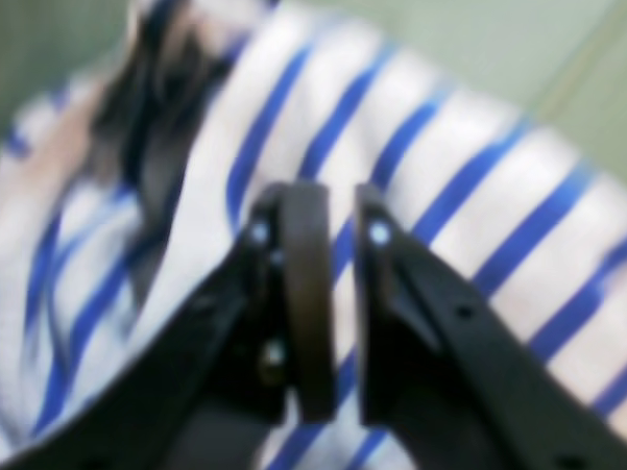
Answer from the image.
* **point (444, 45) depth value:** 26.8 cm
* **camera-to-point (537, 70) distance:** 25.2 cm
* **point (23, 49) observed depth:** 31.5 cm
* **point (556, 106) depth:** 24.3 cm
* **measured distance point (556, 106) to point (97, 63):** 22.5 cm
